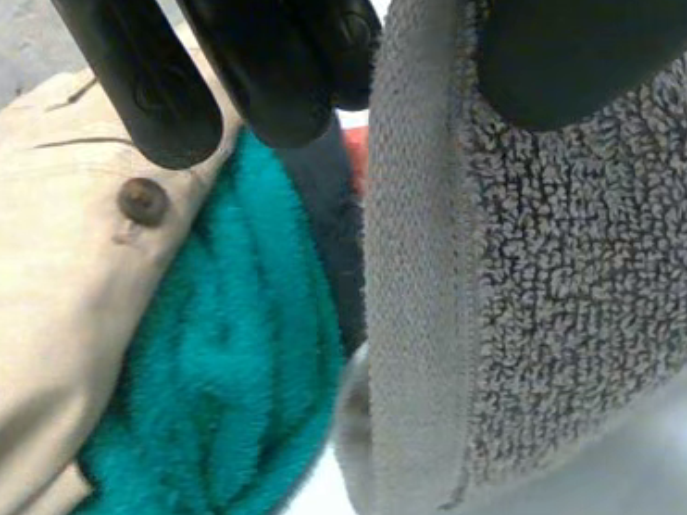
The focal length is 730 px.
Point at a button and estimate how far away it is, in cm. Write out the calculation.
Position in the image: (143, 200)
Endpoints: (121, 191), (166, 213)
Apparent size = √((166 − 121)² + (213 − 191)²) = 50 px
Real size ≈ 1.5 cm
Distance from the camera = focal length × real size ÷ apparent size = 730 × 1.5 ÷ 50 = 21.9 cm
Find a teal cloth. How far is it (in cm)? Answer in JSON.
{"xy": [212, 391], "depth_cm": 22.3}
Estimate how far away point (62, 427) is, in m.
0.189
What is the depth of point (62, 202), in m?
0.221
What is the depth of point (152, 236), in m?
0.225
